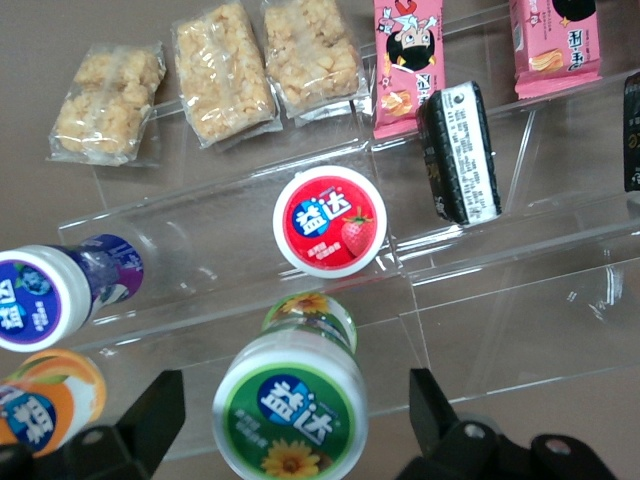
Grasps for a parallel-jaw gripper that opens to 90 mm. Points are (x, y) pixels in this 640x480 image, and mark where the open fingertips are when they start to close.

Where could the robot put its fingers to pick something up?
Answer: [[409, 170], [494, 151]]

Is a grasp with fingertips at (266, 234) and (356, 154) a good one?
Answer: Yes

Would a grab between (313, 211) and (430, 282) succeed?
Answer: No

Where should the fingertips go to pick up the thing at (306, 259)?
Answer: [[270, 186], [392, 252]]

